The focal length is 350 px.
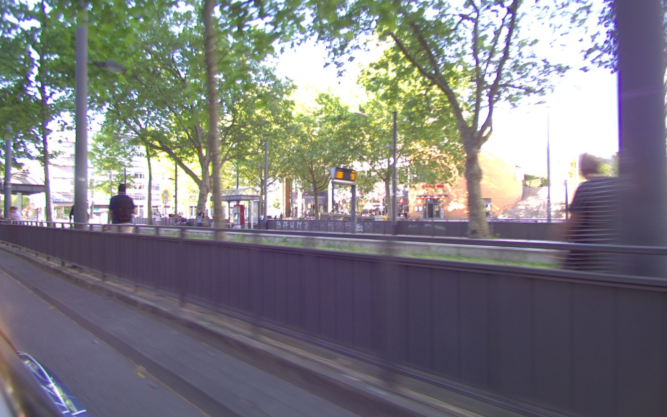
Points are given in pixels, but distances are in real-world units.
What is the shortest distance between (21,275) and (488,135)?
16165mm

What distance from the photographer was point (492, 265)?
846 cm

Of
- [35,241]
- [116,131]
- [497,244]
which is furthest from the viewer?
[116,131]

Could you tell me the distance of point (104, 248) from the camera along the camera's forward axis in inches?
233

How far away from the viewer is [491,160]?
57.5m

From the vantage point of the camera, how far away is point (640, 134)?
1.67 m

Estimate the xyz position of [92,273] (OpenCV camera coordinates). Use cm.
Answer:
(-481, 125, 693)

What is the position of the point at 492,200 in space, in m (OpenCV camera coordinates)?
(25.91, -1.25, 57.35)

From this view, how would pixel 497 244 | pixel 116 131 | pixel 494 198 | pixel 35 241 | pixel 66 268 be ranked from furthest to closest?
pixel 494 198 > pixel 116 131 > pixel 497 244 > pixel 35 241 > pixel 66 268

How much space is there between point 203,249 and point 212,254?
7.48 feet

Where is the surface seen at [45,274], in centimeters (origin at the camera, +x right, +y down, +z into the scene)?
(-666, 149, 799)

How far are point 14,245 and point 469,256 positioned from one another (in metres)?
15.6

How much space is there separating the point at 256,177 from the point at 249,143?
1654cm

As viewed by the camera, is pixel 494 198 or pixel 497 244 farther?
pixel 494 198

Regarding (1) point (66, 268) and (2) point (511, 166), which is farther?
(2) point (511, 166)

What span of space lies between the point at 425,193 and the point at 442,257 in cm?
4883

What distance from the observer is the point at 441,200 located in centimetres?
5633

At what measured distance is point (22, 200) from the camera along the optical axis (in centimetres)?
1619

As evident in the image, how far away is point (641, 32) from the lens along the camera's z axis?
165cm

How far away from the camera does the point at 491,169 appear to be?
5753 cm

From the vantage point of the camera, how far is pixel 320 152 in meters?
37.6

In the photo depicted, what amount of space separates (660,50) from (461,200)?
57.5 metres

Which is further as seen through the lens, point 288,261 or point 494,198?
point 494,198
